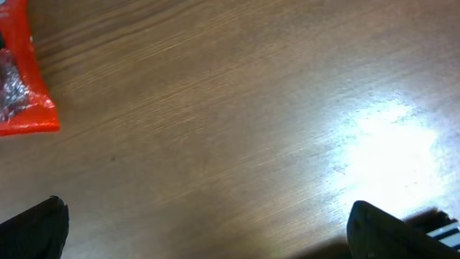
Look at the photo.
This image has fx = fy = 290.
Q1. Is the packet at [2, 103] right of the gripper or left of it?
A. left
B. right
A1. A

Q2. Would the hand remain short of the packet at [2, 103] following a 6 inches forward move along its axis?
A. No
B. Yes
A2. B

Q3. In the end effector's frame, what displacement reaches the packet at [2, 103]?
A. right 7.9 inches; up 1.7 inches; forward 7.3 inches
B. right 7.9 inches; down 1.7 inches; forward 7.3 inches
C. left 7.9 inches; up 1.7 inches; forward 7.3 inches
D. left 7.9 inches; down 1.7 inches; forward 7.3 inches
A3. D

